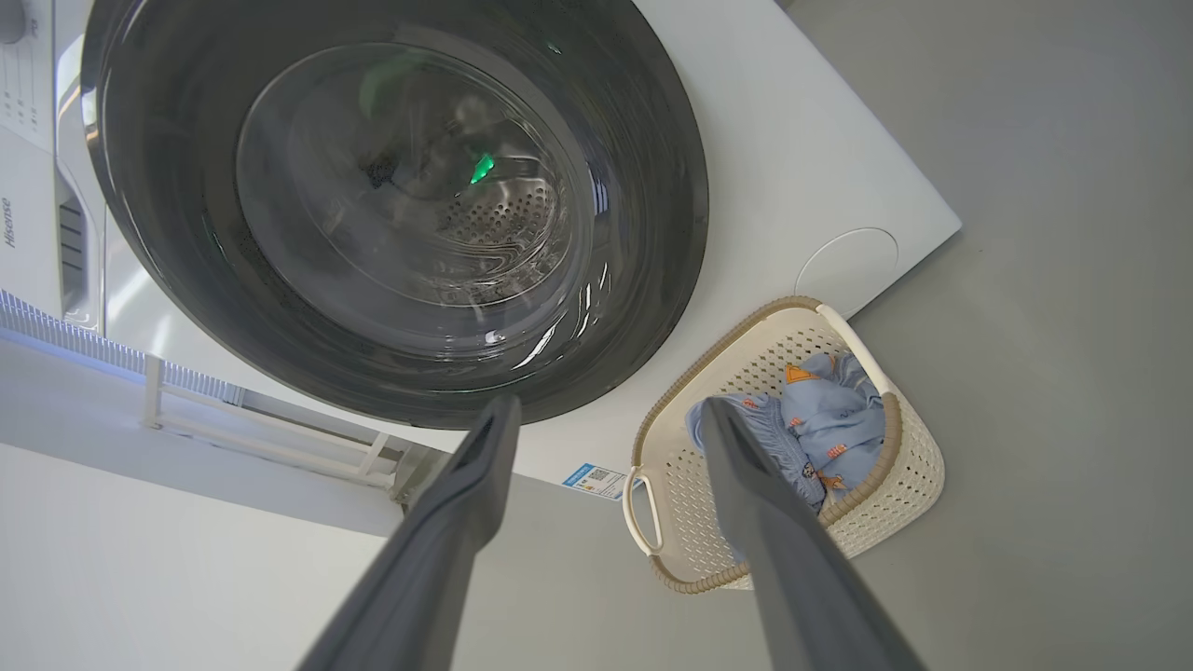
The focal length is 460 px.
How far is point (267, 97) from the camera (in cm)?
33.0
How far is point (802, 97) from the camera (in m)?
0.352
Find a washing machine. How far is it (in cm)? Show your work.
Position in the image: (441, 203)
Endpoints: (88, 241), (942, 241)
Apparent span = 942 - 88 = 854 px
Physical span ~ 79.7 cm
Depth = focal length * physical span / apparent span = 460 * 79.7 / 854 = 42.9 cm
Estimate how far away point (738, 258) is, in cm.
44.6
